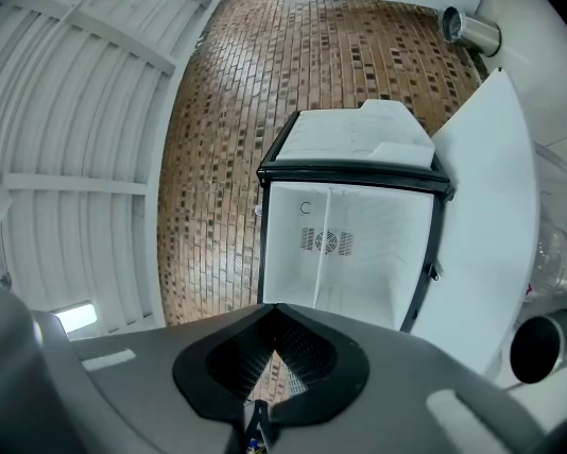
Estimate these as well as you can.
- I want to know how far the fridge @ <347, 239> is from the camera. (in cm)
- Approximately 57.3 cm.
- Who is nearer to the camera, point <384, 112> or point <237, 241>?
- Point <384, 112>.
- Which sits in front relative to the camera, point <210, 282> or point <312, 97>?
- Point <312, 97>.
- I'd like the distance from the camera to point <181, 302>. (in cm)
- Approximately 115.5 cm.
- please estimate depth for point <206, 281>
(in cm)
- Approximately 101.9 cm.
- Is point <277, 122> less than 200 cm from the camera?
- Yes.
